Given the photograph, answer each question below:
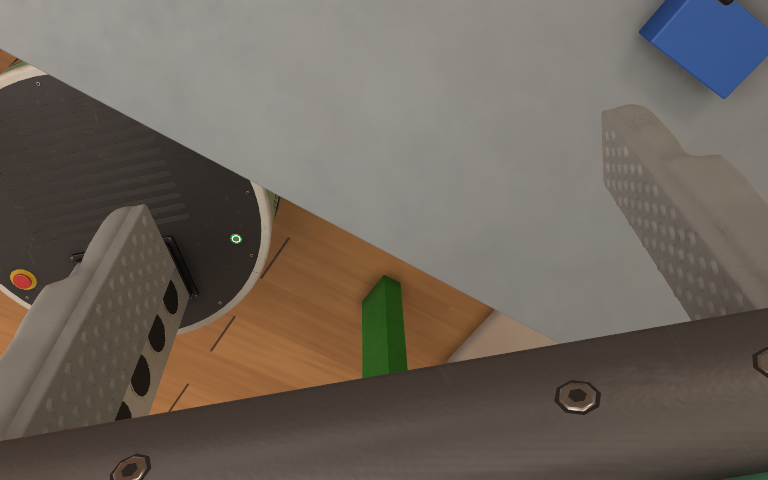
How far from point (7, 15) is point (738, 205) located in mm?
582

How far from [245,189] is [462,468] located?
1.129 metres

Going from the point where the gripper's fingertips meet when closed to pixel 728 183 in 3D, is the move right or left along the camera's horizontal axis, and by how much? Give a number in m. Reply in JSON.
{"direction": "right", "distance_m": 0.064}

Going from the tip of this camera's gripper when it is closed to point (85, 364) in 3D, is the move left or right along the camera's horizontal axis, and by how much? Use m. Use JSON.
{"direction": "left", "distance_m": 0.053}

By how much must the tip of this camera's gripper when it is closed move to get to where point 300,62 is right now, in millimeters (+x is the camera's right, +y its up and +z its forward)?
(-68, 138, 397)

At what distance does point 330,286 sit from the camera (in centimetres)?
162.5

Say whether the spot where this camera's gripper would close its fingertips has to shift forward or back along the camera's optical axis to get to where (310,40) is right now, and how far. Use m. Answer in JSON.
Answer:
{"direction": "forward", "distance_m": 0.387}

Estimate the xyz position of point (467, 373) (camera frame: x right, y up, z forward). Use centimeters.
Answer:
(1.0, -1.5, 7.7)

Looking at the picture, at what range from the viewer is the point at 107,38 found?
54.6cm

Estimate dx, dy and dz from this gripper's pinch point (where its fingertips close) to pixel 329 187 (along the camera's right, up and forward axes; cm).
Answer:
(-4.9, 3.8, 46.5)

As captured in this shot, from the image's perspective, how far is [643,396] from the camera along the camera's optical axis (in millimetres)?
69

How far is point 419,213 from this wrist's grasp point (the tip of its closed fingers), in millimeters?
485

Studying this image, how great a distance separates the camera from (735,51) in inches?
21.14

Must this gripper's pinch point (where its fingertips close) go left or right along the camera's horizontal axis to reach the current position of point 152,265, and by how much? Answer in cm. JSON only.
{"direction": "left", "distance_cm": 5.3}

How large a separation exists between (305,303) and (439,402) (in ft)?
5.238

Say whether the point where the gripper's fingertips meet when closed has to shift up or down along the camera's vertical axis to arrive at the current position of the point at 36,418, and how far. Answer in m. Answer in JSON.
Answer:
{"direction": "down", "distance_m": 0.041}

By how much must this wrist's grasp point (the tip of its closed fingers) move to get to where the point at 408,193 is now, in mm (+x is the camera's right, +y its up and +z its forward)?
(26, 33, 471)

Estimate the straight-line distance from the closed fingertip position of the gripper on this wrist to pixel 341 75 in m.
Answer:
0.426

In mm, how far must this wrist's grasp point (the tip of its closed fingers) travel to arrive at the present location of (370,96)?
431

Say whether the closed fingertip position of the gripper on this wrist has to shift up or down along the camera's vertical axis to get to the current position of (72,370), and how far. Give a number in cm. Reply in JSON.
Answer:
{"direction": "down", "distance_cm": 3.5}
